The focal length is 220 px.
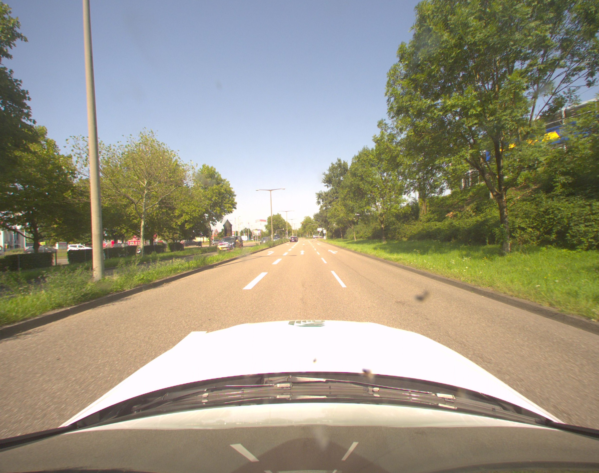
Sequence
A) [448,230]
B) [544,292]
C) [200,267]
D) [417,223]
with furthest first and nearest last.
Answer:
1. [417,223]
2. [448,230]
3. [200,267]
4. [544,292]

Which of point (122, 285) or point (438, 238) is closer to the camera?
point (122, 285)

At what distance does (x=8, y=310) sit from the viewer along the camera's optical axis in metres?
3.87

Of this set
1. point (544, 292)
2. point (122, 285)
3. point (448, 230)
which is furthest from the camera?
point (448, 230)

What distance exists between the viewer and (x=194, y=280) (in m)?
8.04

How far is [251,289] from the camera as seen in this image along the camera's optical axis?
6.57m

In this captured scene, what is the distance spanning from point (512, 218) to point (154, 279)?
55.1ft

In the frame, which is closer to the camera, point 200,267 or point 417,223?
point 200,267

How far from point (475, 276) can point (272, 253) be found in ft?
55.1

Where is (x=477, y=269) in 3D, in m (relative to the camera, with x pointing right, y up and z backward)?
(5.31, -1.04, -6.85)

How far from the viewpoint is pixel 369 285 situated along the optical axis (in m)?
6.74

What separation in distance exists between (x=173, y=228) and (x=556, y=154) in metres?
44.6

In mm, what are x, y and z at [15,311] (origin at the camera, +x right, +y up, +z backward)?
(-5149, -1341, -3997)

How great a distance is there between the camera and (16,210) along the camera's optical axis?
19488 millimetres

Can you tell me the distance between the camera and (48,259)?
19.3 metres

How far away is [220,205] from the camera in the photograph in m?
34.3

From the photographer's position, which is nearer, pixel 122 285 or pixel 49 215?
pixel 122 285

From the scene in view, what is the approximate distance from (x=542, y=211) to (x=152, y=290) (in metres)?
17.4

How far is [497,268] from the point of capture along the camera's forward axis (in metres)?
7.40

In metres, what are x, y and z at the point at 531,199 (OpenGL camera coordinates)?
(13.96, 2.13, -13.71)

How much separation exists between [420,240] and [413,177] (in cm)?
1299

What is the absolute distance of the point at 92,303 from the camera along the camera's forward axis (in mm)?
5076

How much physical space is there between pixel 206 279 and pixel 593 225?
14313 mm
